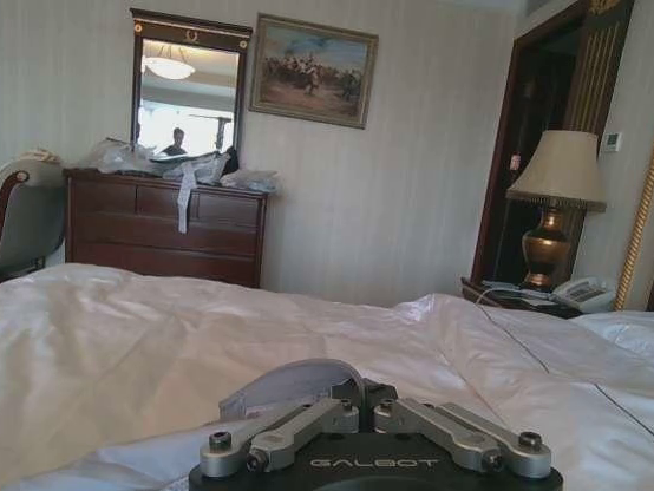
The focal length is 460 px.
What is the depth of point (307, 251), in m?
3.400
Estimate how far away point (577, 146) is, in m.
1.991
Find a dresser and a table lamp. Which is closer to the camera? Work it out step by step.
Dresser: at (122, 217), depth ≈ 273.5 cm
Table lamp: at (560, 179), depth ≈ 199.3 cm
Depths: 199.3 < 273.5
Answer: table lamp
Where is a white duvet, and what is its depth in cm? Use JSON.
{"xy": [87, 359], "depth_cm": 77.2}
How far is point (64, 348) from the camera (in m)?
0.801
